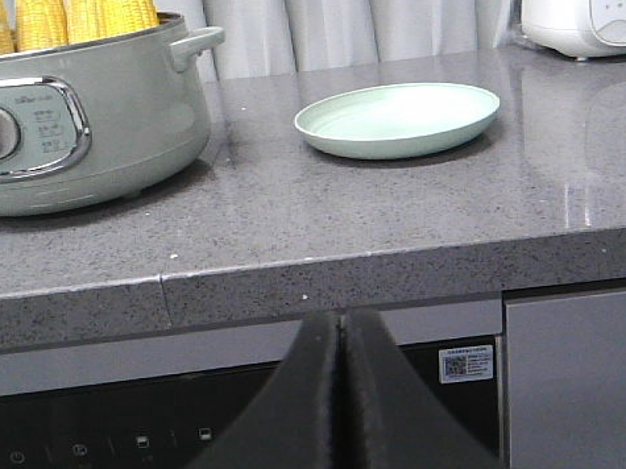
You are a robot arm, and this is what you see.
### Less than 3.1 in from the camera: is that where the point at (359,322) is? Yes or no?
no

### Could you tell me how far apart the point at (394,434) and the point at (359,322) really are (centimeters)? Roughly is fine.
~4 cm

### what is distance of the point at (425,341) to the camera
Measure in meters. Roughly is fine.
~0.47 m

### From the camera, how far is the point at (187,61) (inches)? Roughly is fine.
~22 in

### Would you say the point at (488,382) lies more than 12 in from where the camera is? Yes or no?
yes

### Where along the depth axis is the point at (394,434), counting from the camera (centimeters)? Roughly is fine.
~8 cm

